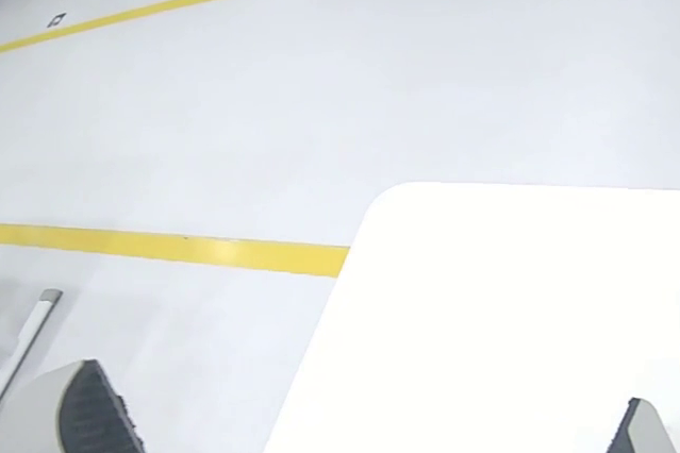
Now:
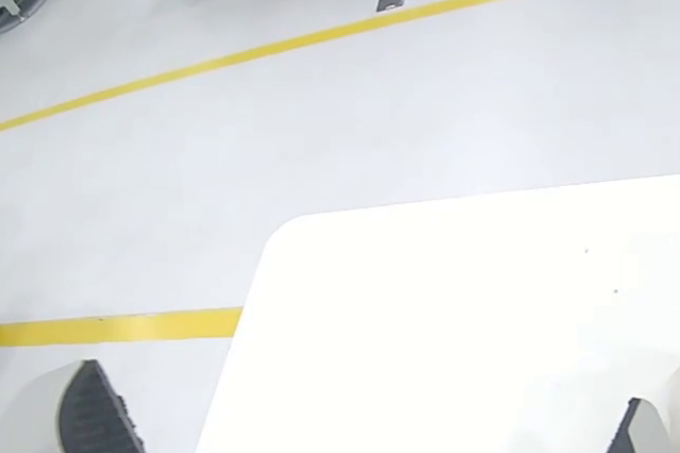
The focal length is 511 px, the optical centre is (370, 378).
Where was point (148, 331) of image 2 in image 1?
[229, 256]
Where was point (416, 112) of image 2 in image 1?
[537, 49]
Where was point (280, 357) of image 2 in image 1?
[368, 337]
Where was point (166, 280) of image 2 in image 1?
[251, 205]
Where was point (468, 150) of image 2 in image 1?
[589, 100]
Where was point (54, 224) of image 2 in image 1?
[148, 133]
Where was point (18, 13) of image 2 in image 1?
out of view
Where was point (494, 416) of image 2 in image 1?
[588, 446]
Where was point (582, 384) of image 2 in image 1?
out of view
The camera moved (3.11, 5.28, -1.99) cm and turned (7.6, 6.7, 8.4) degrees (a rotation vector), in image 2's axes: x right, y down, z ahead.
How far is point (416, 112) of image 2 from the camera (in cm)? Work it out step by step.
In image 1: (537, 49)
Lens distortion: too large to triangulate
Depth ≈ 165.9 cm
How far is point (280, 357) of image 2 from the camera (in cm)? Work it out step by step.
In image 1: (368, 337)
Lens distortion: small
Corrected for the turn = (368, 337) rotated by (-7.6, -6.7, -8.4) degrees = (307, 410)
Shift in y = 410 - 357 = 53 px
Pixels from centre = 410 - 378 = 32 px
Depth = (focal length · move down - pixels from centre · move ahead) / shift = (511 · 5.28 - 32 · (-1.99)) / 53 = (2698.08 - (-63.68)) / 53 = 2761.76 / 53 = 52.1 cm
